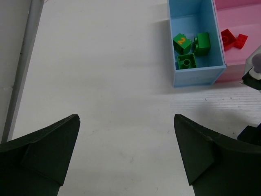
the wide pink bin at [249, 20] from gripper fingertips (cm)	34.2
